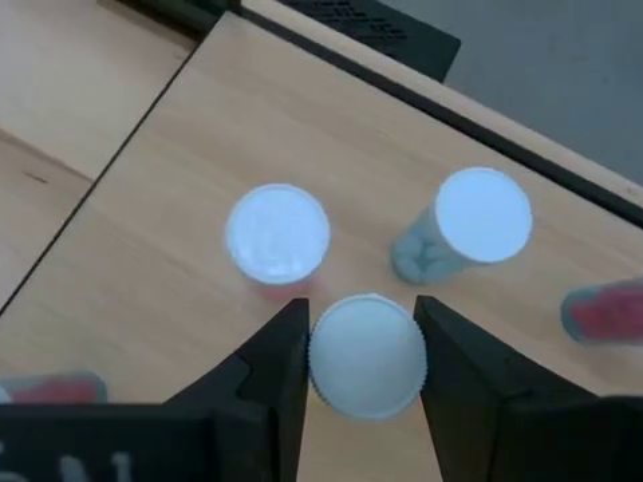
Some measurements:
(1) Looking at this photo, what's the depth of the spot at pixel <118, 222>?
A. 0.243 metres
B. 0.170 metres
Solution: B. 0.170 metres
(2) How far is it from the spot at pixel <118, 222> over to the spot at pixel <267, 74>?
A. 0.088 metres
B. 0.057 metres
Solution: A. 0.088 metres
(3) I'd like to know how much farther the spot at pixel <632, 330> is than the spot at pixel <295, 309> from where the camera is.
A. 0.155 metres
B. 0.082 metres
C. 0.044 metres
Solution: C. 0.044 metres
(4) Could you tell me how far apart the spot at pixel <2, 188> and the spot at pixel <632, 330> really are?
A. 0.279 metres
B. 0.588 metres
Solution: A. 0.279 metres
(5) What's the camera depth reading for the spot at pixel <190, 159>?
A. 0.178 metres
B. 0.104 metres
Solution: A. 0.178 metres
